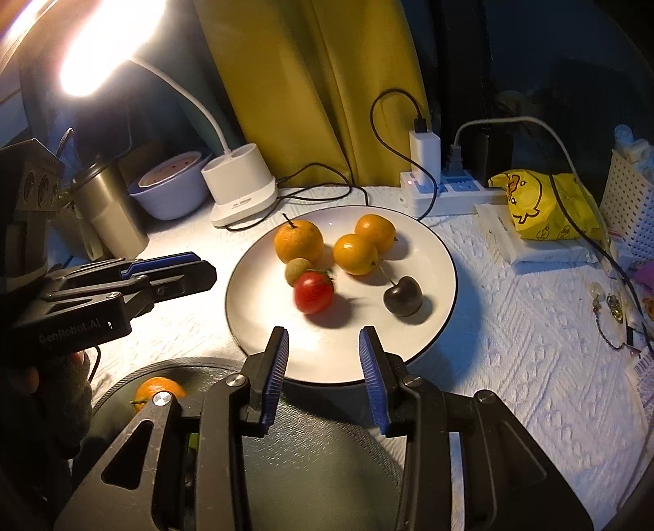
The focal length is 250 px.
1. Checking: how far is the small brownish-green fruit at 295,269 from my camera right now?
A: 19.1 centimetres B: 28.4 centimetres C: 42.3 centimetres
A
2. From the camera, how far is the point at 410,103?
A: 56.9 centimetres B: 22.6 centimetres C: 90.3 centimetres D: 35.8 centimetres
B
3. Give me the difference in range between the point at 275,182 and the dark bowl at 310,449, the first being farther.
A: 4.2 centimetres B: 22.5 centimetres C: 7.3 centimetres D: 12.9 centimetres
B
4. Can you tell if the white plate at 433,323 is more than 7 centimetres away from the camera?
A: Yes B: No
A
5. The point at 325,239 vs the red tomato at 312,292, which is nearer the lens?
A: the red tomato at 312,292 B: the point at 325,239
A
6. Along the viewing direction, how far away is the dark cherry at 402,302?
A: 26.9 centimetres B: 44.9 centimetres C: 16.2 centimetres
C
